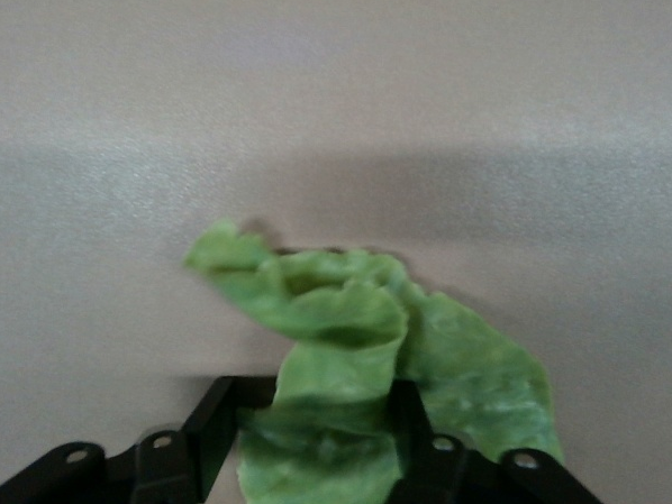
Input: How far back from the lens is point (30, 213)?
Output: I'd say 137 millimetres.
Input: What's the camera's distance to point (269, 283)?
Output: Close to 134 millimetres.
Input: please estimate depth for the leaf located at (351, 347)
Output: Approximately 134 millimetres.
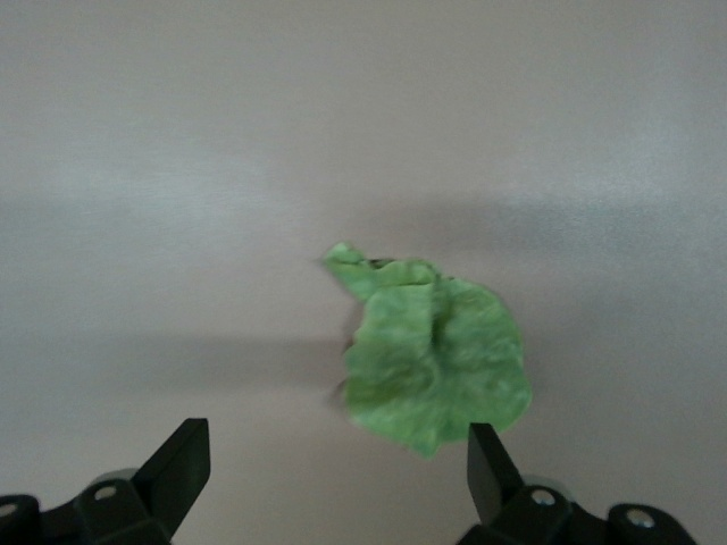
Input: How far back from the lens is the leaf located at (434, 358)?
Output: I'd say 252 millimetres.
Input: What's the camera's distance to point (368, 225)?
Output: Close to 250 millimetres.
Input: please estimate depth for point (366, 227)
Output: Approximately 250 millimetres.
